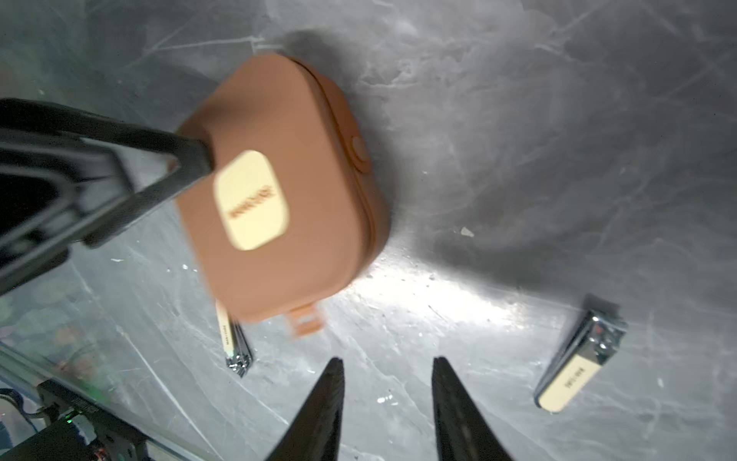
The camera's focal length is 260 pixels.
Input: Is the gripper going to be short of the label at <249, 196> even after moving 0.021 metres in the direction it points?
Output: yes
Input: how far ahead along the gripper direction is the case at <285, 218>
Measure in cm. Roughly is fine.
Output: The axial distance from the jaws to the case at <285, 218> is 4 centimetres.
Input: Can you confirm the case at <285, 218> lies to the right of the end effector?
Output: no
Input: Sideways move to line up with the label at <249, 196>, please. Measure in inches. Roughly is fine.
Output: Laterally, the label at <249, 196> lies away from the gripper tips by 2 inches to the left.
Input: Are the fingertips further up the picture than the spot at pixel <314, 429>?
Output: Yes.
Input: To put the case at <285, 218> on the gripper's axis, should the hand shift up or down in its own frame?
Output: For pointing at the case at <285, 218>, the required vertical shift in the gripper's frame is up.
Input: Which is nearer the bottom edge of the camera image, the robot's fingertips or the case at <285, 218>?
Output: The robot's fingertips are nearer the bottom of the camera image than the case at <285, 218>.
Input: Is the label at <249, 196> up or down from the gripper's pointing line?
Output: To aim directly at the label at <249, 196>, the end effector must shift, in its own frame, up.
